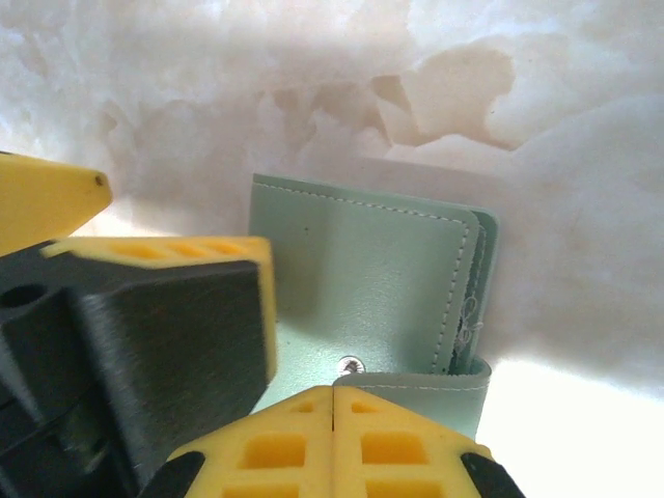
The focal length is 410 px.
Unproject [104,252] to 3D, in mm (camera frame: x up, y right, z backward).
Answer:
(0, -42, -75)

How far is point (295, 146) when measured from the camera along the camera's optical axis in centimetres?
14.0

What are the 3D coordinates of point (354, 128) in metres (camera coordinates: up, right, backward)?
(0.040, 0.007, -0.129)

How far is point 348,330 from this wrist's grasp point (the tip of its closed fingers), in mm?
22

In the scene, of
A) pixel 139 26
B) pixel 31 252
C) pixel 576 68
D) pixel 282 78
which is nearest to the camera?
pixel 31 252

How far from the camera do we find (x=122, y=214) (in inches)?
7.39

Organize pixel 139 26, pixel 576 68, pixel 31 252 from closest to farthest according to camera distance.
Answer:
pixel 31 252 < pixel 576 68 < pixel 139 26

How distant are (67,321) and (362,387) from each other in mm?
60

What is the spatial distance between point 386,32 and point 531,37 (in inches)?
1.57

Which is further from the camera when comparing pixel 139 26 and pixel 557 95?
pixel 139 26

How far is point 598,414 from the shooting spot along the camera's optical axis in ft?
0.36

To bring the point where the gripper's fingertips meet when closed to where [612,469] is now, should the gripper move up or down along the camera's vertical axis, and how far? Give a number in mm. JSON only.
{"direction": "down", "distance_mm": 23}

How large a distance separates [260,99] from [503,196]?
0.288 feet

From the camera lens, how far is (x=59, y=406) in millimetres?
62

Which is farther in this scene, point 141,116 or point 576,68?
point 141,116

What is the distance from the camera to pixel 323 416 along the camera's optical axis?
7.6cm

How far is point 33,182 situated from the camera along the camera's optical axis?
15.3 cm

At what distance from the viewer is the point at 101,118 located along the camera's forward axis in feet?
0.61

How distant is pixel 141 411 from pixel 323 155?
3.68 inches

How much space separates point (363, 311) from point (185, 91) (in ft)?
0.38

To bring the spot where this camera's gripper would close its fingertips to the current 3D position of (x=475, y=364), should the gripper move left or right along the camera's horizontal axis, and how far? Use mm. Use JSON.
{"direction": "right", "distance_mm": 37}

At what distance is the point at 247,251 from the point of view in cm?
10.2

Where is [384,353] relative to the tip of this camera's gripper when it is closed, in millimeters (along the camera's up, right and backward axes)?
(9, 13, -14)

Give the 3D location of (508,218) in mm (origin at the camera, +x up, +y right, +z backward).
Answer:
(10, 49, -112)

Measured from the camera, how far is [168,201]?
0.565 ft

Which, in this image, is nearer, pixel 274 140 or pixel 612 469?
pixel 612 469

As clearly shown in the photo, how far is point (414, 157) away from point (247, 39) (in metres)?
0.07
